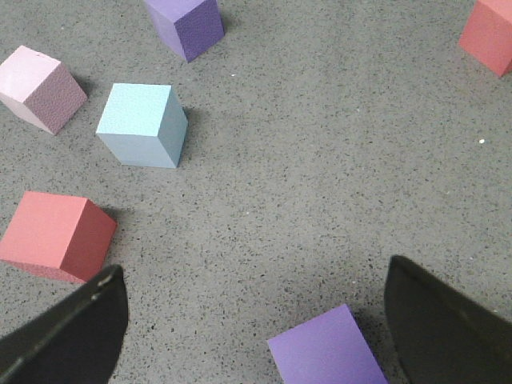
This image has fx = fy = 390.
[request] Horizontally speaking, is the block at (40, 91) between the orange cube at (486, 38) and the left edge of the image?
[reply] yes
[request] Answer false or true: in the wrist camera view, the gripper is to the right of the orange cube at (486, 38).
[reply] false
[request] If I widen the canvas only on the side where the block at (40, 91) lies relative to the gripper, do I extend the right or left edge?
[reply] left
